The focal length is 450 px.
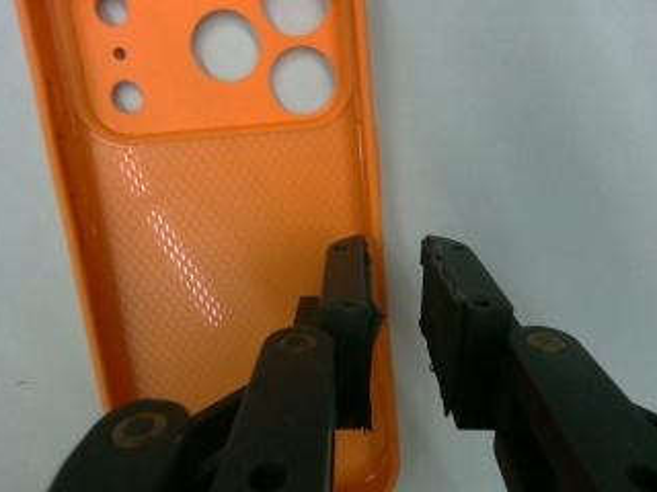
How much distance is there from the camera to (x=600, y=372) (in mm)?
62

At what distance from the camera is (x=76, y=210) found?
0.377ft

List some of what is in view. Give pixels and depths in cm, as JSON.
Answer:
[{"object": "case", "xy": [220, 206], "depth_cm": 11.8}]

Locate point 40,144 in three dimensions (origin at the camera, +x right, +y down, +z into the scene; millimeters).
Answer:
(-73, -26, 116)

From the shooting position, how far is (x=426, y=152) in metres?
0.120

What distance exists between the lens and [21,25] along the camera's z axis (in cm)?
10.4

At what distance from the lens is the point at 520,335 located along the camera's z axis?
72 mm

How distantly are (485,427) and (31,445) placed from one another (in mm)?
124

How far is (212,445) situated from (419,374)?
0.079m

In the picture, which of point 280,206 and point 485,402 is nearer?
point 485,402

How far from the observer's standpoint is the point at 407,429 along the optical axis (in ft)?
0.434

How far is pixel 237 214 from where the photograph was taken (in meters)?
0.118

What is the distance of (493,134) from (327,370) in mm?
87

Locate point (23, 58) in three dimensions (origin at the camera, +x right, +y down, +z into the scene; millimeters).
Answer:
(-74, -46, 113)

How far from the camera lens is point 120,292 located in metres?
0.121

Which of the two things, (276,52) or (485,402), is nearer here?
(485,402)
